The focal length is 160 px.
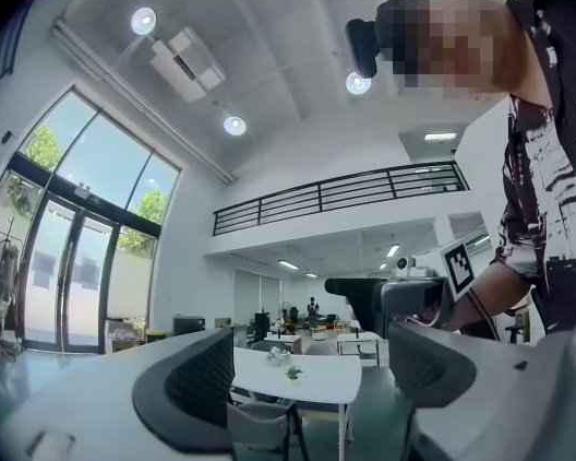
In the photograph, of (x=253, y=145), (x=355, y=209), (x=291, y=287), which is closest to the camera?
(x=355, y=209)

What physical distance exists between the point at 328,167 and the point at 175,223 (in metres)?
4.272

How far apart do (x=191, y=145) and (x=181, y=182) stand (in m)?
1.062

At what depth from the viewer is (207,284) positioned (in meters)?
4.555

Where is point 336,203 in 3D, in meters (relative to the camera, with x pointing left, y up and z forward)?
(-1.097, 0.628, 3.638)

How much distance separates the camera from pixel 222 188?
5746 mm

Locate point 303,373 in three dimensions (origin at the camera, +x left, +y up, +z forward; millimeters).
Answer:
(-69, -865, 788)

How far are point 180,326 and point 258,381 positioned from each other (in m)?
2.995

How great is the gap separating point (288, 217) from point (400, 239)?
10.724 feet

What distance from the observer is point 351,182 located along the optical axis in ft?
11.767

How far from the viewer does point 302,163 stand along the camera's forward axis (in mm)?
4513

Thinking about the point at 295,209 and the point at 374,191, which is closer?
the point at 374,191

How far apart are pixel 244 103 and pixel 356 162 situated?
3.619 m

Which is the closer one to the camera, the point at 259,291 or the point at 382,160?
the point at 382,160

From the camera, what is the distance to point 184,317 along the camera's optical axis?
2939mm

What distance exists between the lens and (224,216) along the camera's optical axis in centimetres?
513.6

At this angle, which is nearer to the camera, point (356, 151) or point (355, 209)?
point (355, 209)

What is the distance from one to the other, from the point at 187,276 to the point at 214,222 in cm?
192.8

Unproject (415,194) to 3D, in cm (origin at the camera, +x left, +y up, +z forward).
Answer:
(-261.0, 80.8, 280.9)

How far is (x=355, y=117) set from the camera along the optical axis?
4.287 metres

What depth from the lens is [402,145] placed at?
3.487 metres

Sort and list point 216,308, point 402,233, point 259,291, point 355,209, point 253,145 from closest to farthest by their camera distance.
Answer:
point 355,209, point 402,233, point 216,308, point 253,145, point 259,291

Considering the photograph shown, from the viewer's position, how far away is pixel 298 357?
3.461 ft
